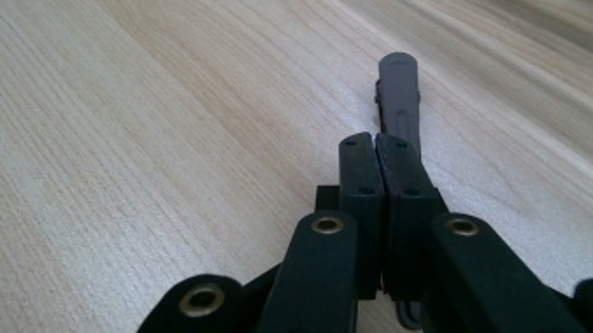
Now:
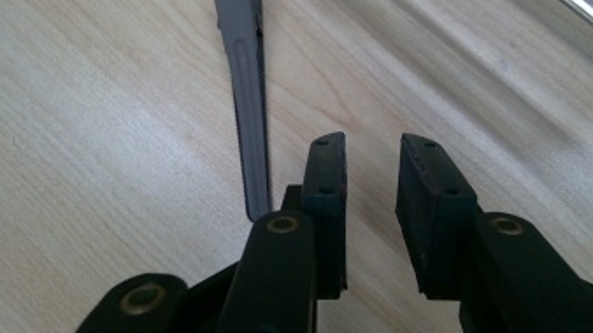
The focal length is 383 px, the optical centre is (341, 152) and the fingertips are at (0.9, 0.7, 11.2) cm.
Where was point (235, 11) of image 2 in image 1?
[401, 84]
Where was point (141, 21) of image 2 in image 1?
[285, 97]
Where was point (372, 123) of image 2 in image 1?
[550, 210]
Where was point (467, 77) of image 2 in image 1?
out of view
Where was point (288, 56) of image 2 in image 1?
[446, 137]
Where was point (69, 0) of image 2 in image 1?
[216, 77]
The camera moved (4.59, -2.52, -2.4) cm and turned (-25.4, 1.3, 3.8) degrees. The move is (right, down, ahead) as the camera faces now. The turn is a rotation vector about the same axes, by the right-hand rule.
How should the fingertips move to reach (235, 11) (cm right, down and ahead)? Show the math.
Match in image 1: (401, 84)
Lens distortion: small
Corrected for the turn = (401, 84) rotated by (25.4, -1.3, -3.8) degrees = (392, -125)
Disparity in x = 392 - 235 = 157 px
Pixels from centre = 392 - 341 = 51 px
Depth = (focal length * move right - pixels from centre * move ahead) / disparity = (383 * 4.59 - 51 * (-2.4)) / 157 = (1757.97 - (-122.4)) / 157 = 1880.37 / 157 = 12.0 cm
Right of the camera = (x - centre x) * depth / focal length = (235 - 341) * 12.0 / 383 = -3.3 cm
Down from the camera = (y - centre y) * depth / focal length = (11 - 152) * 12.0 / 383 = -4.4 cm
Offset = (right, down, depth) - fingertips = (-3.3, -4.4, 12.0) - (0.9, 0.7, 11.2) = (-4.2, -5.1, 0.8) cm
Would closing now pinch that exact spot? no
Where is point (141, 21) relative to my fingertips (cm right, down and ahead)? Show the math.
Match in image 1: (285, 97)
Lens distortion: small
Corrected for the turn = (285, 97) rotated by (25.4, -1.3, -3.8) degrees = (254, -97)
Disparity in y = -97 - 21 = -118 px
Pixels from centre = -97 - 152 = -249 px
Depth = (focal length * move down - pixels from centre * move ahead) / disparity = (383 * (-2.52) - (-249) * (-2.4)) / (-118) = (-965.16 - 597.6) / (-118) = -1562.76 / (-118) = 13.2 cm
Right of the camera = (x - centre x) * depth / focal length = (141 - 341) * 13.2 / 383 = -6.9 cm
Down from the camera = (y - centre y) * depth / focal length = (21 - 152) * 13.2 / 383 = -4.5 cm
Offset = (right, down, depth) - fingertips = (-6.9, -4.5, 13.2) - (0.9, 0.7, 11.2) = (-7.8, -5.2, 2.0) cm
Would closing now pinch that exact spot? no
